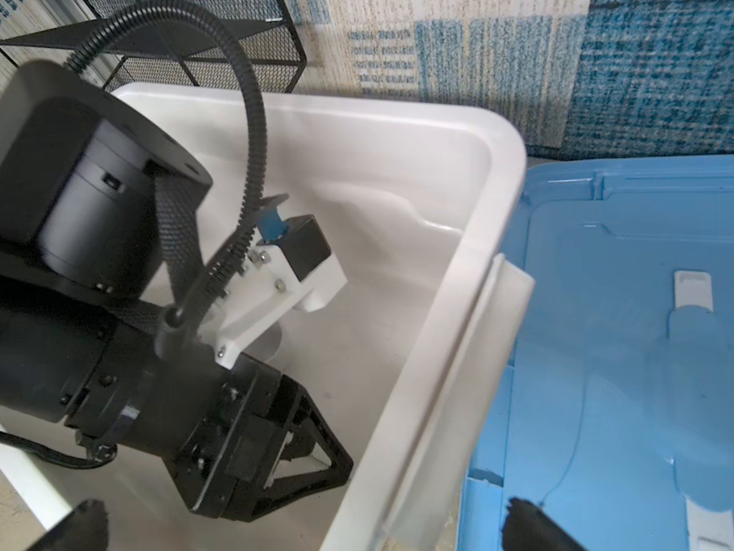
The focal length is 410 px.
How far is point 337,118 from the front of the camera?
8.85 inches

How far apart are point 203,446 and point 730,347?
1.032 ft

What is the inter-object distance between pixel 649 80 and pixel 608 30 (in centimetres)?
4.7

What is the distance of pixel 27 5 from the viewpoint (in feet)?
1.665

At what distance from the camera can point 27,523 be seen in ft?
1.082

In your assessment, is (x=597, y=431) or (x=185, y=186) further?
(x=597, y=431)

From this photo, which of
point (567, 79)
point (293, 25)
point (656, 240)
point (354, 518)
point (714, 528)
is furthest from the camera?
point (293, 25)

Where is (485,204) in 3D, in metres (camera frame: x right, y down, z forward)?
(0.045, -0.026, 0.173)

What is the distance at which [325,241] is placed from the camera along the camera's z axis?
0.233 m

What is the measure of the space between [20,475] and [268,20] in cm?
38.2

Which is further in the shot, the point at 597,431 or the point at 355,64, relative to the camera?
the point at 355,64

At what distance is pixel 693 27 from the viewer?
30.1 centimetres

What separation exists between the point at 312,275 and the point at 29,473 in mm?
162

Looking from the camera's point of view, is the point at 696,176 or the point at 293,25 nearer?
the point at 696,176

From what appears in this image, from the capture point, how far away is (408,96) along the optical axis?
0.432 meters

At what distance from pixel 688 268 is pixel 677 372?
0.236ft

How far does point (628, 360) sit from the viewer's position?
0.292 m

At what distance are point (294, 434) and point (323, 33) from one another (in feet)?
1.215

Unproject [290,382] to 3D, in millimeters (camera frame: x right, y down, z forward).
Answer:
(-39, 49, 195)

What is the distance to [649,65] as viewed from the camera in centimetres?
32.9

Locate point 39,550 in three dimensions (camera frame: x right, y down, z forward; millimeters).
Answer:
(-61, 48, 66)

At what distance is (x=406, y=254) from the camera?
0.979 ft

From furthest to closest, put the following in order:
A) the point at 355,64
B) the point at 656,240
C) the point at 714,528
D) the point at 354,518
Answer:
the point at 355,64
the point at 656,240
the point at 714,528
the point at 354,518
